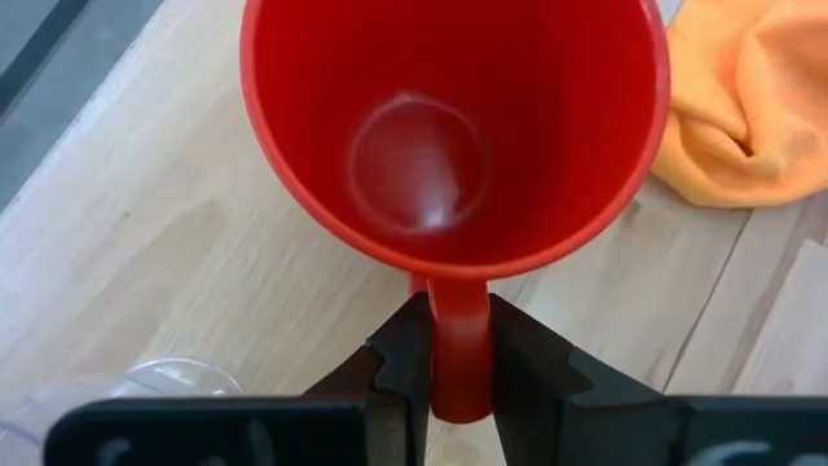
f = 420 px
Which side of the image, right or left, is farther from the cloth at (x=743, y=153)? Left
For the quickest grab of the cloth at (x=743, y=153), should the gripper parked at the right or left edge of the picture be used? Right
